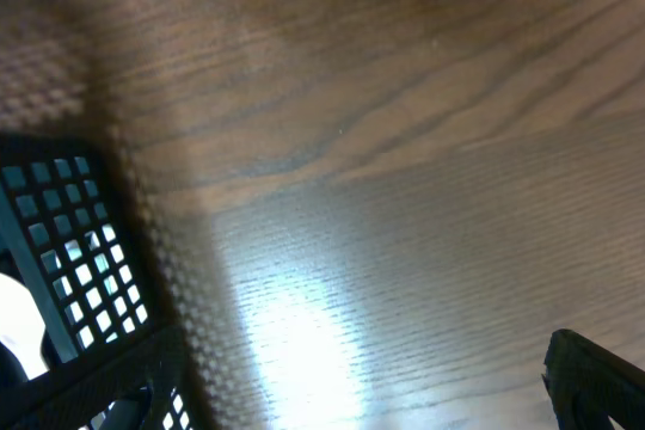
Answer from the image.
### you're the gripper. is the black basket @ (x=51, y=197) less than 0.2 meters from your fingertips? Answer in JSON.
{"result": true}

